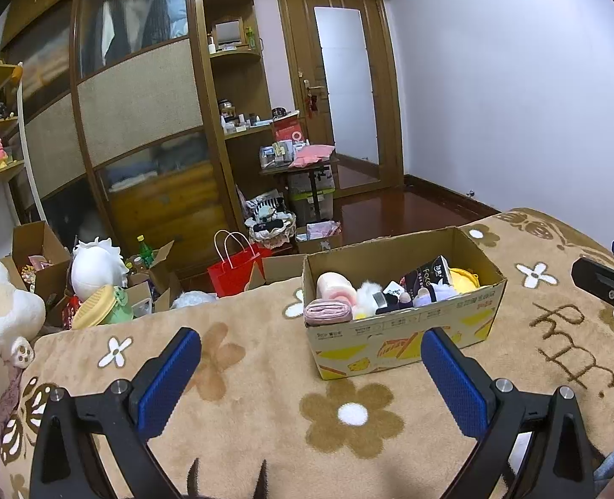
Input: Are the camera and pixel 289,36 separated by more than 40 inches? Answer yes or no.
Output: Yes.
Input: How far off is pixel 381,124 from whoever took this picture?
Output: From the viewpoint of this photo, pixel 381,124 is 195.1 centimetres away.
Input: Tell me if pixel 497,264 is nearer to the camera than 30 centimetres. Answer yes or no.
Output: No.
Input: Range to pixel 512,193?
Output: The estimated depth of pixel 512,193 from the camera is 121.6 centimetres.
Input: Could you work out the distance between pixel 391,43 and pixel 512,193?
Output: Straight-line distance, pixel 391,43 to pixel 512,193: 156.5 centimetres.
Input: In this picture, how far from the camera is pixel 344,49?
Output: Looking through the camera, pixel 344,49 is about 161.0 centimetres away.
